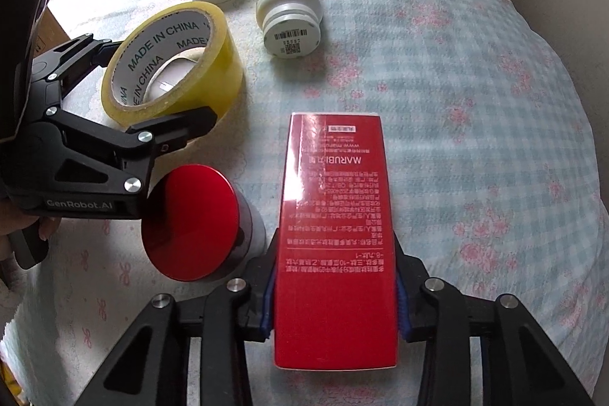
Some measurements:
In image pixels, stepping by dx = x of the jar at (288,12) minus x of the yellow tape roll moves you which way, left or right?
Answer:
right
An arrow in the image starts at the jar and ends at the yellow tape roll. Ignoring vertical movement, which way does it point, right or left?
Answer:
left
